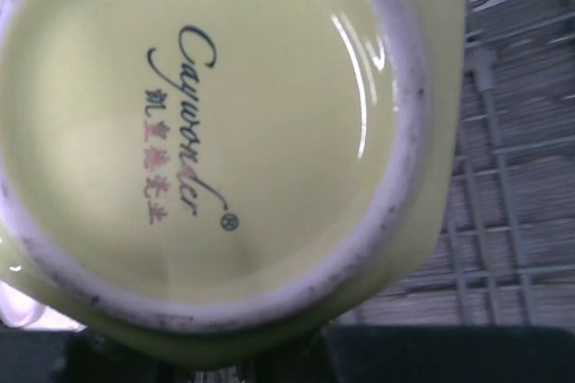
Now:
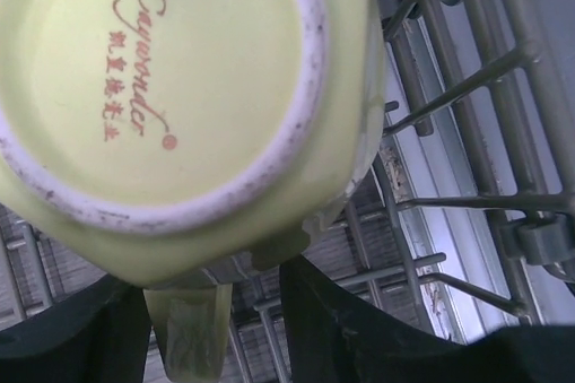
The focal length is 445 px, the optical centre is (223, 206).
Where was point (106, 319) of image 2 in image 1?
on the gripper
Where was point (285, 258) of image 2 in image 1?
on the gripper
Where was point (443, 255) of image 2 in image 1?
out of view
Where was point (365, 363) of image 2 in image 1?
on the gripper
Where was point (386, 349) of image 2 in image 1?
on the gripper
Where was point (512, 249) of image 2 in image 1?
out of view
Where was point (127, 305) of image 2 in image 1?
on the gripper
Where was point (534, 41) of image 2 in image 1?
out of view
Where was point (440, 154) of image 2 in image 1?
out of view
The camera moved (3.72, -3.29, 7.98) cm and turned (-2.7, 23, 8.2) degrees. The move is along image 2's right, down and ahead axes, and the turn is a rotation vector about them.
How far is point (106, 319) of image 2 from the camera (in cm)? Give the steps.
Same point in image 1: it moves with the camera, so can't triangulate
Depth ≈ 9.0 cm
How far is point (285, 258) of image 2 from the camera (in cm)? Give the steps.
Same point in image 1: it moves with the camera, so can't triangulate
Depth ≈ 8.3 cm
